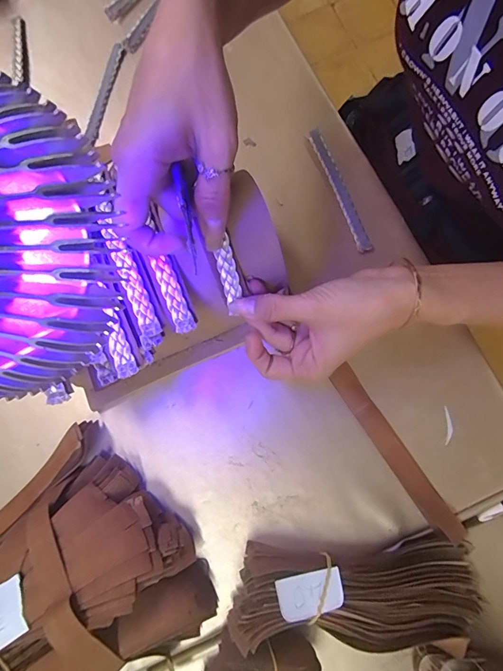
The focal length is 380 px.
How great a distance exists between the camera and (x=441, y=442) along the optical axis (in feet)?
1.097

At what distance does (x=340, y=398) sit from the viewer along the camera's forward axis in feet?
1.122

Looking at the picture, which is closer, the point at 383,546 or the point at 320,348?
the point at 320,348

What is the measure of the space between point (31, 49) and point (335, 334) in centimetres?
47.0

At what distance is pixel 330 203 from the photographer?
0.384 m

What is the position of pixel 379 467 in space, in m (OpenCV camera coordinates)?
(0.110, 0.113, 0.329)

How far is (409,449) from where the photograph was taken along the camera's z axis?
0.333 metres

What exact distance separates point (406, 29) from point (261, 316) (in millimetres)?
206

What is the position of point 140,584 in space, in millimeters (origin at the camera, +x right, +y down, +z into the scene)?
(-77, 172, 265)

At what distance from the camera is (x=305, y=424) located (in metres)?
0.340

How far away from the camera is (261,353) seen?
287mm

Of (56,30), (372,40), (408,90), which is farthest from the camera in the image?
(372,40)

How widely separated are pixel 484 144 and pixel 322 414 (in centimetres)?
23.0

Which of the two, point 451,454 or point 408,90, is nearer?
point 451,454

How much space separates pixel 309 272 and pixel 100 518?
0.904ft

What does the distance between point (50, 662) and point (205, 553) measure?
4.83 inches

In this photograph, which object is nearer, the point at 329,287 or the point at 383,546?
the point at 329,287

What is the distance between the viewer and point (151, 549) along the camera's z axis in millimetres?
276

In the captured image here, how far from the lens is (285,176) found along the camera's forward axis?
393 mm

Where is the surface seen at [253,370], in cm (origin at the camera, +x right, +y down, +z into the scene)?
(0.2, 3.3, 35.3)

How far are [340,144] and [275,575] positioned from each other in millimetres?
398

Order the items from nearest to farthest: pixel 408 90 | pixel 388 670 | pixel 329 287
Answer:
1. pixel 329 287
2. pixel 388 670
3. pixel 408 90

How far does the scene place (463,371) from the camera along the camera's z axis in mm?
346
